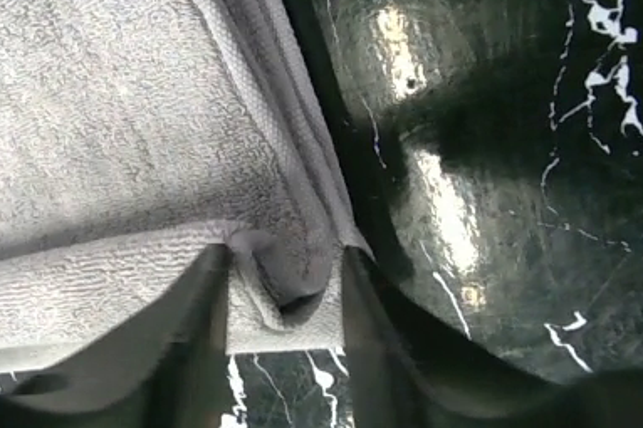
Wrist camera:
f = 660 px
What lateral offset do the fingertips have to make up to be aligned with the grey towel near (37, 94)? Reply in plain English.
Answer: Relative to the jaws, the side-to-side position of the grey towel near (37, 94) is 8.1 centimeters to the left.
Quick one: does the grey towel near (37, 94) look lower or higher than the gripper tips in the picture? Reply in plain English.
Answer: In the picture, the grey towel near (37, 94) appears higher than the gripper tips.
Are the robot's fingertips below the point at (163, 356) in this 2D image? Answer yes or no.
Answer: No.
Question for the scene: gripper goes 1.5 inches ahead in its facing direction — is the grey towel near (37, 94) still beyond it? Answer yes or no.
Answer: Yes
